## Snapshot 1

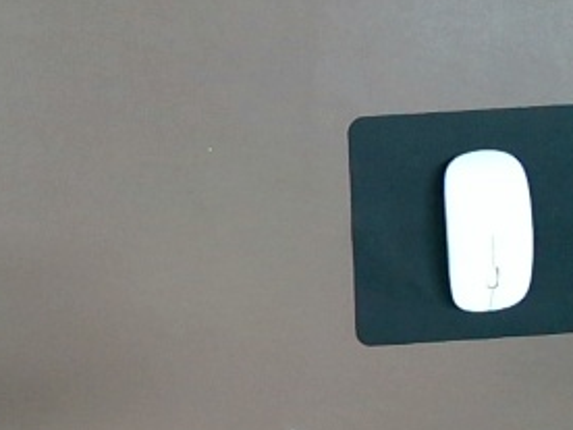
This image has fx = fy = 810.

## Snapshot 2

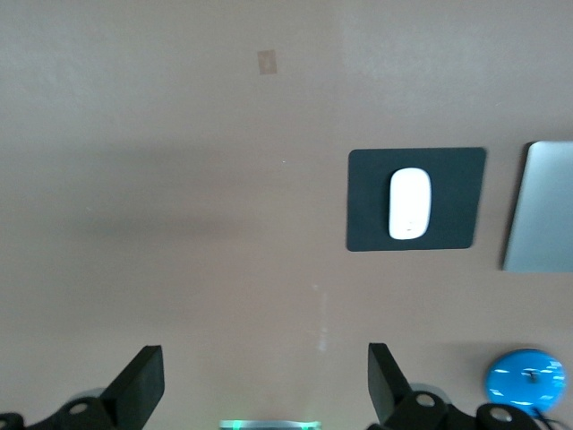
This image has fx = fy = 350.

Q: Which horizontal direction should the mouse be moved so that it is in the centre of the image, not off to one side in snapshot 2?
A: Left.
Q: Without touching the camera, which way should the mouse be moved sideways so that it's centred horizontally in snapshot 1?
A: Left.
